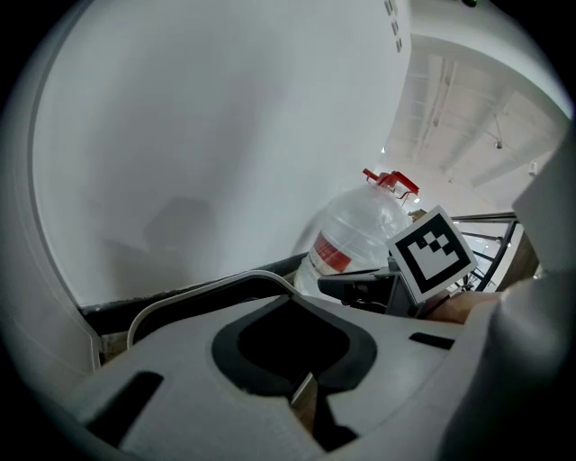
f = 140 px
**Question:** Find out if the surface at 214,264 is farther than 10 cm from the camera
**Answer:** yes

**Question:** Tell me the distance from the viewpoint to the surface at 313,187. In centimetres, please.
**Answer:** 39.4 cm

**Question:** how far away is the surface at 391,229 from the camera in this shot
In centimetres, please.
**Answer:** 30.7 cm

